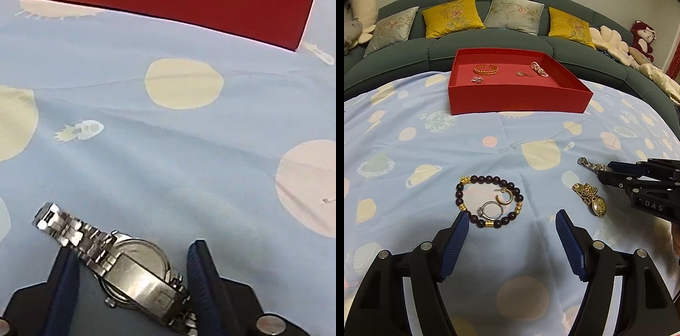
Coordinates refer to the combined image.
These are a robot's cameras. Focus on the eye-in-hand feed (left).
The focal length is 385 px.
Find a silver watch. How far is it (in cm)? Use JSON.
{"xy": [124, 272], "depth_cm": 11.2}
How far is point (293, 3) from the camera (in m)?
0.151
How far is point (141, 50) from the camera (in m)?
0.178
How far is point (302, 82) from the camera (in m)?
0.161
